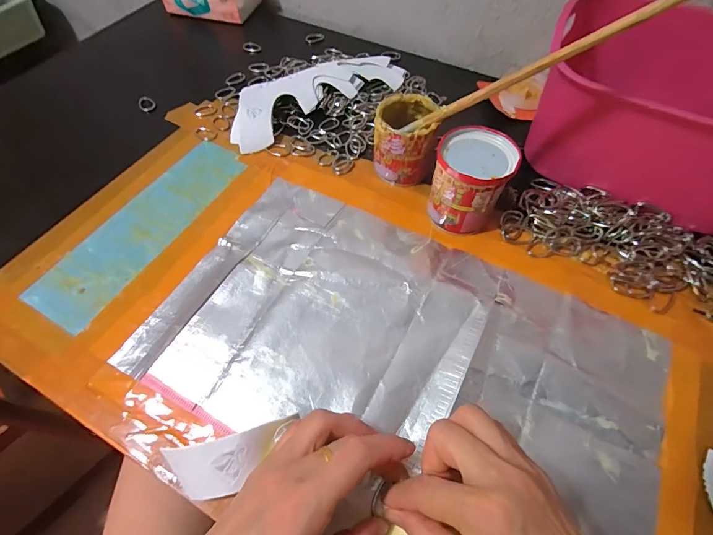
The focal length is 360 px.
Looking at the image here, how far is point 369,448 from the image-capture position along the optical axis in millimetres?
209

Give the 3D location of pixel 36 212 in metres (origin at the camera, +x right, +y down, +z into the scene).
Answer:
(-0.446, -0.077, 0.507)

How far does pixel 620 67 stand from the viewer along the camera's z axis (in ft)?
1.386

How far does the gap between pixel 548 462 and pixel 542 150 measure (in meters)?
0.297

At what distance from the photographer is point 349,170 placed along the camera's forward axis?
408 mm

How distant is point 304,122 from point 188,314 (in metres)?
0.265

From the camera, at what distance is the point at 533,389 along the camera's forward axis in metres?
0.287

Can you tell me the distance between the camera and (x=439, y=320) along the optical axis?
1.040 feet

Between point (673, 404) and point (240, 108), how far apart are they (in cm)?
50.4

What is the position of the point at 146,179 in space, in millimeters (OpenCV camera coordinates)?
(-231, -97, 399)

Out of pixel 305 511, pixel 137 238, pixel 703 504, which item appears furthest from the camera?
pixel 137 238

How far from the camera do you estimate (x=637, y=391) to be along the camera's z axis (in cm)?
28.6

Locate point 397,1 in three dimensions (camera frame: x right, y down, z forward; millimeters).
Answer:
(59, -381, 521)

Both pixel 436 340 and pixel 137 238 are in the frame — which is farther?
pixel 137 238

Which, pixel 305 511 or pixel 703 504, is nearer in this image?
pixel 305 511

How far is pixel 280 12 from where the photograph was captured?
24.75 inches

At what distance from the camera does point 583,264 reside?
34.7 centimetres

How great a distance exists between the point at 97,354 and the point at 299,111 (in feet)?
1.107

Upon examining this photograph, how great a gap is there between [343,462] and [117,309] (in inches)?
9.61

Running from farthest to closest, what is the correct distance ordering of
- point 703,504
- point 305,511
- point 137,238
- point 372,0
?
point 372,0, point 137,238, point 703,504, point 305,511

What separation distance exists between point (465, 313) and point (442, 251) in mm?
66

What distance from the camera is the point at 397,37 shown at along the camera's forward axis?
1.827ft

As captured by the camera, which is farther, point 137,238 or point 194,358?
point 137,238
